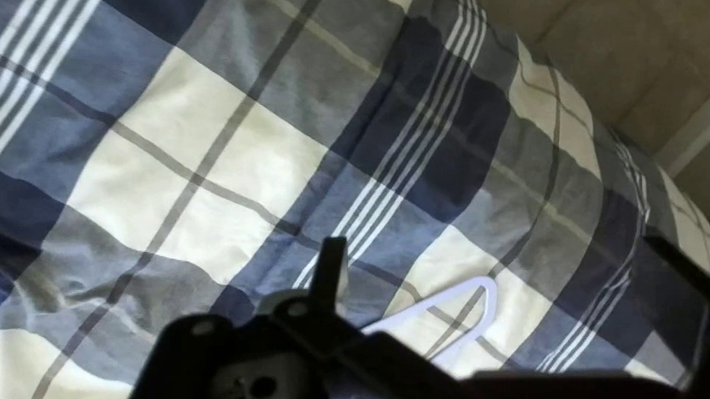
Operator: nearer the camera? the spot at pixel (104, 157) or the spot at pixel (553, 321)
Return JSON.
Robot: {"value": "spot at pixel (104, 157)"}
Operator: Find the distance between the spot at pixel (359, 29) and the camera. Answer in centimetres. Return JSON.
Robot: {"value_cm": 44.2}
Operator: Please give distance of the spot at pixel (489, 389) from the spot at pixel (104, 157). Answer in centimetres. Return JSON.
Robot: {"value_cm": 41.1}
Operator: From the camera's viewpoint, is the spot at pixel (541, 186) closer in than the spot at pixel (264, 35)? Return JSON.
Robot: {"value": false}
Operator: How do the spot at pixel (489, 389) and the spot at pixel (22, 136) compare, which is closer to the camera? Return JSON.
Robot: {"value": "spot at pixel (489, 389)"}
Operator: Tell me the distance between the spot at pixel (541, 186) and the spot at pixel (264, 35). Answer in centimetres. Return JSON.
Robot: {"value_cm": 29.8}
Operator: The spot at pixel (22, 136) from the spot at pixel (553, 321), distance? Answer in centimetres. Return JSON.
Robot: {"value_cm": 51.3}
